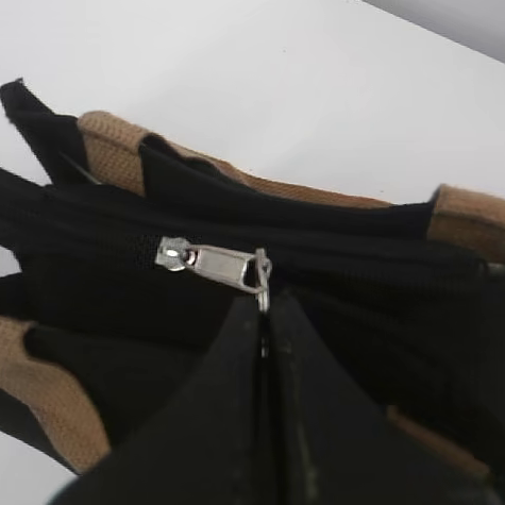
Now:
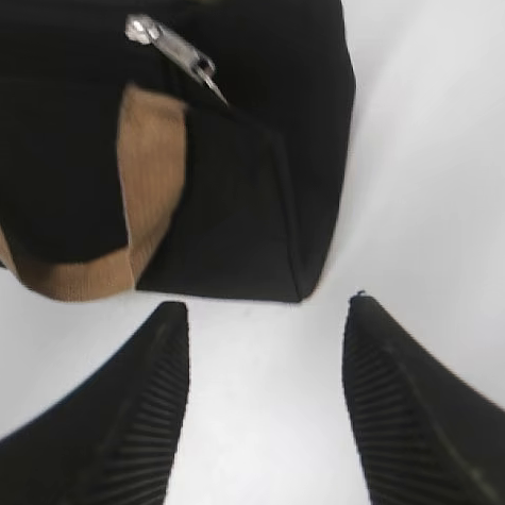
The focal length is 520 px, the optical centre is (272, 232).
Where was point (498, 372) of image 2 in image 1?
out of view
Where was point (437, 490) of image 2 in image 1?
on the gripper
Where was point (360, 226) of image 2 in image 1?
out of view
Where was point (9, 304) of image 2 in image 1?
out of view
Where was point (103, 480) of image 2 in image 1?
on the gripper
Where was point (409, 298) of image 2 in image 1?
out of view
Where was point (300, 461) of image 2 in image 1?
out of view
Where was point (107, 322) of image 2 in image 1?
out of view
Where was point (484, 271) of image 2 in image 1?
out of view
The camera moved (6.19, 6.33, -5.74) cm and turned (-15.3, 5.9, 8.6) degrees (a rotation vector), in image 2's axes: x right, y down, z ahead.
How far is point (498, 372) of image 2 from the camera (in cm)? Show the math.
In image 1: out of view, so can't triangulate
Estimated depth: about 31.1 cm
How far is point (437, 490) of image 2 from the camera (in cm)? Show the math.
In image 1: it moves with the camera, so can't triangulate
Estimated depth: about 6.5 cm
